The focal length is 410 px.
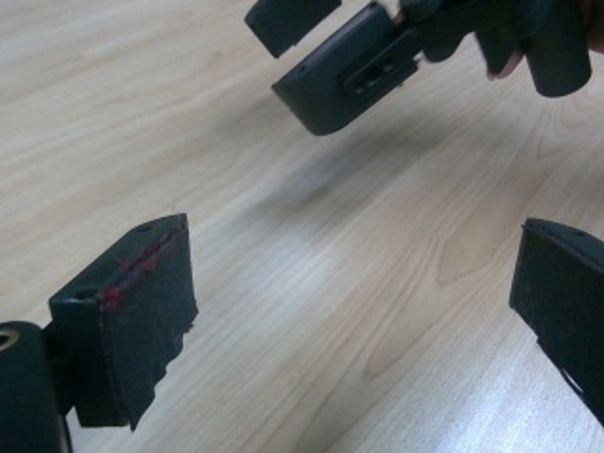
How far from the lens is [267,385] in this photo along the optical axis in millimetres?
161

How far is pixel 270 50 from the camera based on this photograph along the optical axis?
0.640 ft

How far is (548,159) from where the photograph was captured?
256mm

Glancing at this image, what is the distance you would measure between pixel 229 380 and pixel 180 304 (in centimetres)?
8.5

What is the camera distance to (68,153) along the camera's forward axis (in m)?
0.233

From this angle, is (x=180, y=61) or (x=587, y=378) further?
(x=180, y=61)

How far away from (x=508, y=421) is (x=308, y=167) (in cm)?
15.8

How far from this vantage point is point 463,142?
0.260 m

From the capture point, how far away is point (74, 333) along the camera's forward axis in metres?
0.065

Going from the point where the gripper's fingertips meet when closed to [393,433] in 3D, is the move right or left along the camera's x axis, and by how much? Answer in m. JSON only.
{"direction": "right", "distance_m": 0.021}

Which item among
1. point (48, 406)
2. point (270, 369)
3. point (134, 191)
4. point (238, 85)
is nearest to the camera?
point (48, 406)

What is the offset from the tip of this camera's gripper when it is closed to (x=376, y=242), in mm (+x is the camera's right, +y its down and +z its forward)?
(25, 1, 95)

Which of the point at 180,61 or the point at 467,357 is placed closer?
the point at 467,357

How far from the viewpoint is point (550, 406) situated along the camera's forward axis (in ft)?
0.530

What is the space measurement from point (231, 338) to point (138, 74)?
0.673 feet

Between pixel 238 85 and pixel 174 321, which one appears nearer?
pixel 174 321

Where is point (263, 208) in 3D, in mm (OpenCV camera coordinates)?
(-20, -9, 217)

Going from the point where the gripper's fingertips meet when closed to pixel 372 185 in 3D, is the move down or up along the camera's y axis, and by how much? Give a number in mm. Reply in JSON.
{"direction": "up", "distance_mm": 31}

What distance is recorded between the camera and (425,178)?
23.8cm

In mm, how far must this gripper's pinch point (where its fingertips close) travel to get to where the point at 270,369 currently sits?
77

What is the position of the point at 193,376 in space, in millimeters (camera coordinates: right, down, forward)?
(-42, 59, 162)

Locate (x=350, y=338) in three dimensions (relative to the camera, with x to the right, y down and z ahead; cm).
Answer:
(2.1, 4.8, 17.5)

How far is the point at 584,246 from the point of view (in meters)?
0.079

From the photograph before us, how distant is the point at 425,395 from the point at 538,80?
15.2 centimetres

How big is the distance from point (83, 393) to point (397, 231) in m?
0.170

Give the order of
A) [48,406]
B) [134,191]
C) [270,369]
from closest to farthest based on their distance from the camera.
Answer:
1. [48,406]
2. [270,369]
3. [134,191]

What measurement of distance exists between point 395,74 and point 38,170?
0.198 m
